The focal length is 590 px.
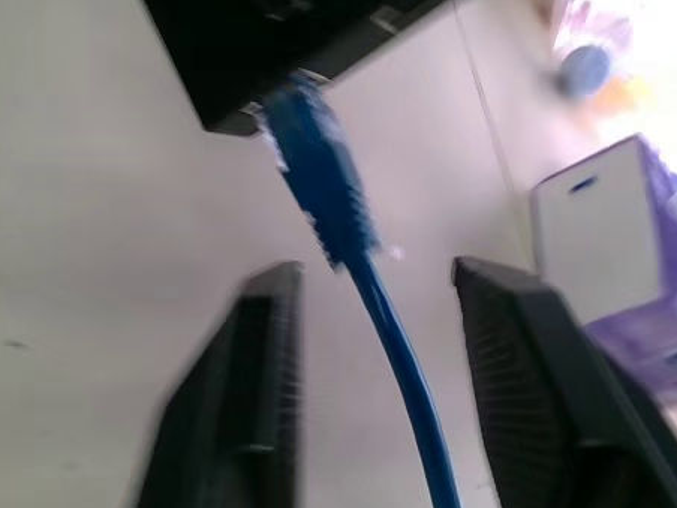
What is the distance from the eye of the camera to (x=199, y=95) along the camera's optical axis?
0.354ft

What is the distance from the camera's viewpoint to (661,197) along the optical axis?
0.26 metres

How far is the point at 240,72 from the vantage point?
10.3 centimetres

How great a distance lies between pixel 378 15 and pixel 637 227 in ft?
0.67

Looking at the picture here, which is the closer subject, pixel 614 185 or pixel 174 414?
pixel 174 414

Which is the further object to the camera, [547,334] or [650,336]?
[650,336]

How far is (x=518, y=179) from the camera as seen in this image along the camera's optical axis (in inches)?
12.27

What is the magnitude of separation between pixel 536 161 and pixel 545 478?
0.957ft

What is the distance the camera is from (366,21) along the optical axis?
94 millimetres

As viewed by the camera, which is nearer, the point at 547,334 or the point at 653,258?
the point at 547,334

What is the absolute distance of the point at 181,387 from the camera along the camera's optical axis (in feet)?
0.23

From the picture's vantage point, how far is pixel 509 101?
343 millimetres

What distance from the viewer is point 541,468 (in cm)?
6.8

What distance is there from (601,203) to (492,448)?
22.5cm

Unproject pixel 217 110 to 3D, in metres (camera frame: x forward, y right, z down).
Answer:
(0.107, -0.022, -0.026)

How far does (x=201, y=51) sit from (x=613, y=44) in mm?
365

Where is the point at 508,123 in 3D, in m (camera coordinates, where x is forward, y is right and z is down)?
(0.329, 0.093, -0.072)
